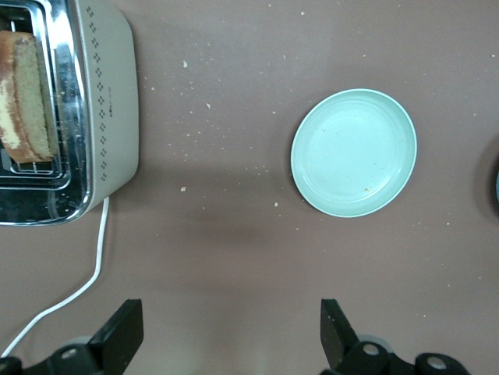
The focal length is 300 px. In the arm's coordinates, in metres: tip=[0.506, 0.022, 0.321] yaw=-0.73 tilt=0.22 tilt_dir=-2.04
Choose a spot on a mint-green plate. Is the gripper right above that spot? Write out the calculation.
Mint-green plate: at (354, 148)
Where the gripper would land: (233, 169)
Error right in the image: about 0.193 m
Error up in the image: about 0.027 m
Image right, in the arm's axes = (cos(yaw), sin(yaw)) = (cos(-0.73), sin(-0.73)) = (0.745, -0.667)
Image up, in the arm's axes = (-sin(yaw), cos(yaw)) = (0.667, 0.745)
Move = error right * image right + error up * image up = 0.193 * (0.745, -0.667) + 0.027 * (0.667, 0.745) = (0.162, -0.109) m
New position = tip + move = (0.506, 0.022) + (0.162, -0.109) = (0.668, -0.087) m
Length of the move = sqrt(0.162^2 + (-0.109)^2) = 0.195 m
Lined up (within 0.02 m)? 0.195 >= 0.02, so no
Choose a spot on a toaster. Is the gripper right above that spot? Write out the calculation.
Toaster: at (82, 35)
Where the gripper would land: (233, 169)
Error right in the image: about -0.125 m
Error up in the image: about 0.163 m
Image right, in the arm's axes = (cos(yaw), sin(yaw)) = (cos(-0.73), sin(-0.73)) = (0.745, -0.667)
Image up, in the arm's axes = (-sin(yaw), cos(yaw)) = (0.667, 0.745)
Move = error right * image right + error up * image up = -0.125 * (0.745, -0.667) + 0.163 * (0.667, 0.745) = (0.016, 0.205) m
New position = tip + move = (0.506, 0.022) + (0.016, 0.205) = (0.522, 0.227) m
Length of the move = sqrt(0.016^2 + 0.205^2) = 0.206 m
Lined up (within 0.02 m)? 0.206 >= 0.02, so no
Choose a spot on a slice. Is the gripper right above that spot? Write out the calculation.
Slice: at (23, 124)
Where the gripper would land: (233, 169)
Error right in the image: about -0.160 m
Error up in the image: about 0.093 m
Image right, in the arm's axes = (cos(yaw), sin(yaw)) = (cos(-0.73), sin(-0.73)) = (0.745, -0.667)
Image up, in the arm's axes = (-sin(yaw), cos(yaw)) = (0.667, 0.745)
Move = error right * image right + error up * image up = -0.160 * (0.745, -0.667) + 0.093 * (0.667, 0.745) = (-0.057, 0.176) m
New position = tip + move = (0.506, 0.022) + (-0.057, 0.176) = (0.449, 0.198) m
Length of the move = sqrt((-0.057)^2 + 0.176^2) = 0.185 m
Lined up (within 0.02 m)? 0.185 >= 0.02, so no
